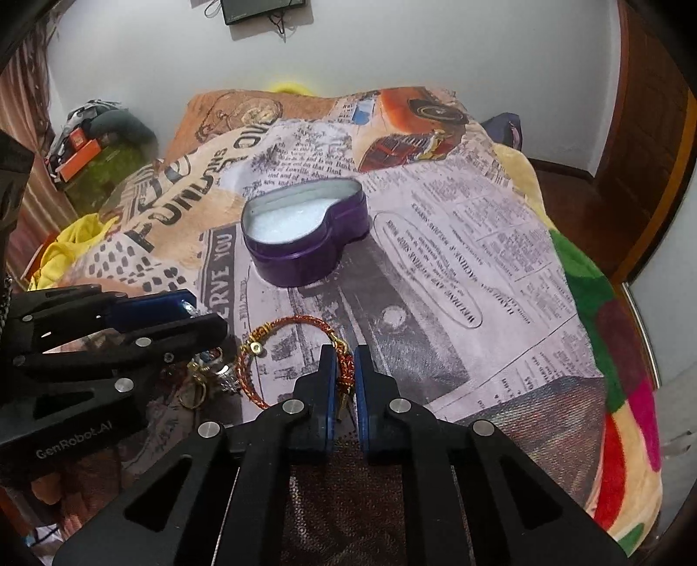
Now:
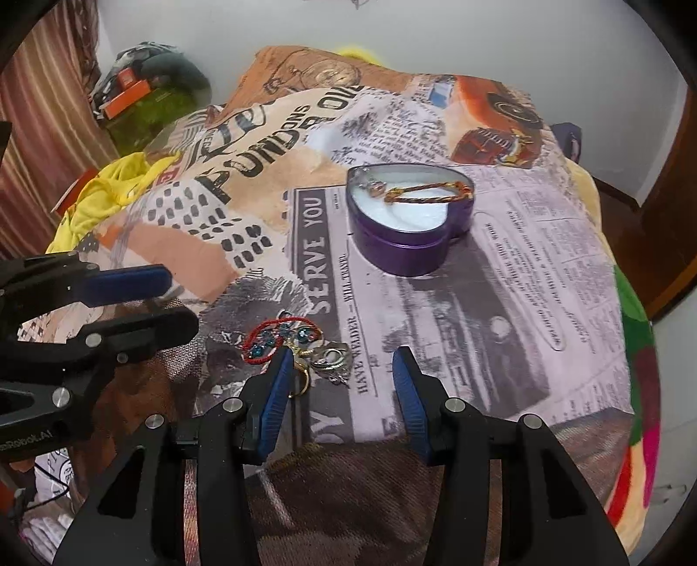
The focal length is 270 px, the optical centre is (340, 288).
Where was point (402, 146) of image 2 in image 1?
[308, 169]
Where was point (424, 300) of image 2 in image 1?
[312, 306]
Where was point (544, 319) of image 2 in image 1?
[453, 299]
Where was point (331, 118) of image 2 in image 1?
[245, 157]
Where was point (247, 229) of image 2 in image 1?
[165, 271]
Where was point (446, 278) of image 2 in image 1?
[336, 281]
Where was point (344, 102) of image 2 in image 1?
[257, 139]
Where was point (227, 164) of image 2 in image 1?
[151, 217]
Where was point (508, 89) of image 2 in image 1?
[430, 92]
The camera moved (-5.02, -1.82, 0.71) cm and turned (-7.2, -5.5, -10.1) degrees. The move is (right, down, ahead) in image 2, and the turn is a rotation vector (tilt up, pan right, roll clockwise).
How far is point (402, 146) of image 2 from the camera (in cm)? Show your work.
Same point in image 1: (308, 169)
Lens distortion: too large to triangulate
Depth ≈ 25.8 cm
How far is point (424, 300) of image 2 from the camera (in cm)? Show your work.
Same point in image 1: (312, 306)
Lens distortion: small
With the camera's turn undone = (312, 306) rotated by (7.2, 5.5, 10.1) degrees = (338, 269)
Disparity in x = 338 - 424 = -86 px
Pixels from centre = 338 - 340 = -2 px
Depth = (focal length * move right - pixels from centre * move ahead) / disparity = (270 * (-5.02) - (-2) * 0.71) / (-86) = (-1355.4 - (-1.42)) / (-86) = -1353.98 / (-86) = 15.7 cm
